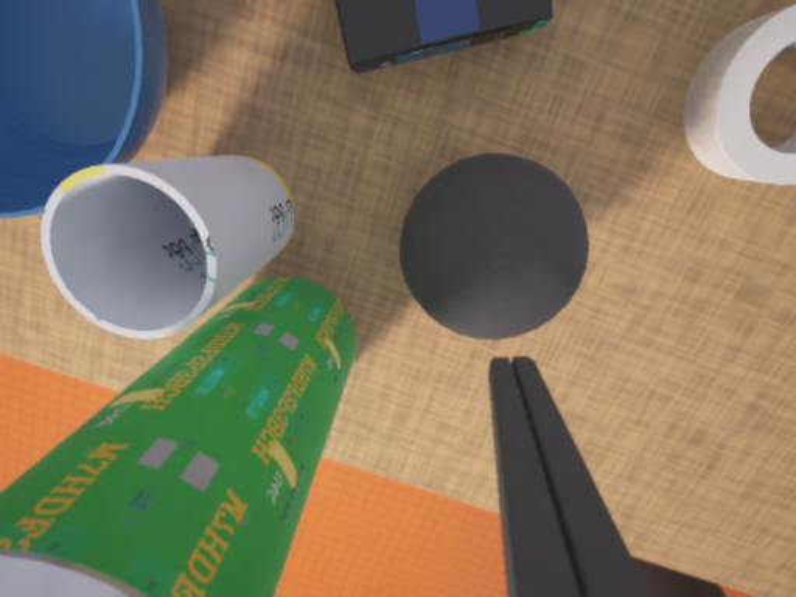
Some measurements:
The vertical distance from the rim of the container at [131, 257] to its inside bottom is 6.4 centimetres.
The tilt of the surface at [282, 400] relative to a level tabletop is 90 degrees.
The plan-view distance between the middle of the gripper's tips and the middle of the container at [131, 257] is 9.1 centimetres.
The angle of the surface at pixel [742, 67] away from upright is 90 degrees.
